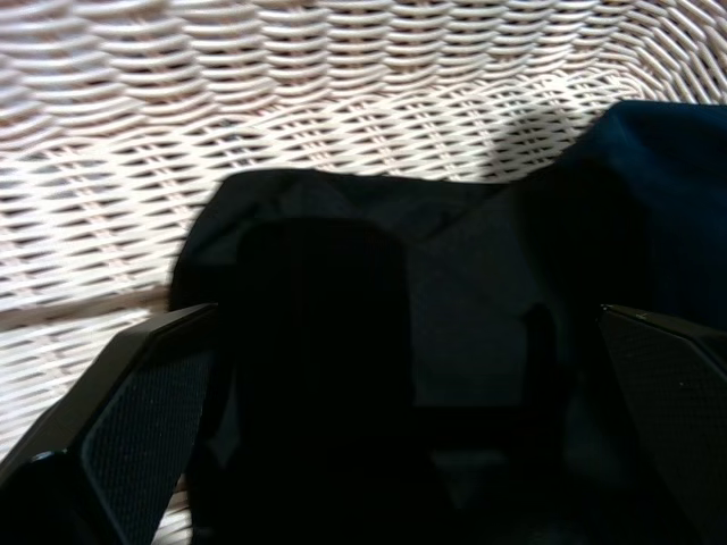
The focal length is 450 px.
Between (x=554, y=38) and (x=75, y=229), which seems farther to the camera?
(x=554, y=38)

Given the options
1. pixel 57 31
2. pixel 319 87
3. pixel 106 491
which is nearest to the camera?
pixel 106 491

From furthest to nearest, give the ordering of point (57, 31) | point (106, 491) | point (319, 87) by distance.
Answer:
point (319, 87)
point (57, 31)
point (106, 491)

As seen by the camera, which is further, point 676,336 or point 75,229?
point 75,229

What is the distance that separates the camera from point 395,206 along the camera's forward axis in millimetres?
178

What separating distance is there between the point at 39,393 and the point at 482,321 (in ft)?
0.482

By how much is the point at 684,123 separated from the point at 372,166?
124 millimetres

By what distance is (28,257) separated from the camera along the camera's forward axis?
0.134 m

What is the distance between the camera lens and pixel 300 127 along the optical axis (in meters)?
0.169

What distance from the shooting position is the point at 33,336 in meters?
0.130

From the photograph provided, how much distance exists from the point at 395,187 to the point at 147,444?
0.437 feet

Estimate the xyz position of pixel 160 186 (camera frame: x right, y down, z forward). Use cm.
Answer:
(-6.8, -3.1, 15.1)

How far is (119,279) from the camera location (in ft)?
0.461

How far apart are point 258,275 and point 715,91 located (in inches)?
8.78

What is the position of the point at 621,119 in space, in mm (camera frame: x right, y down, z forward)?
(110, -66, 185)

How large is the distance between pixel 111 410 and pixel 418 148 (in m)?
0.155

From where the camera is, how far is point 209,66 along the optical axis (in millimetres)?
147

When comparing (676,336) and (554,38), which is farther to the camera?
(554,38)

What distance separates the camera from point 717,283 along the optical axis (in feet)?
0.491

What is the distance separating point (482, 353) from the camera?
164 millimetres

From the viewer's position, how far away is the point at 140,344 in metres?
0.078

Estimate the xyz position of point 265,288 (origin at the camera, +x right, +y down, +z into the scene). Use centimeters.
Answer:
(-3.4, 0.4, 15.6)
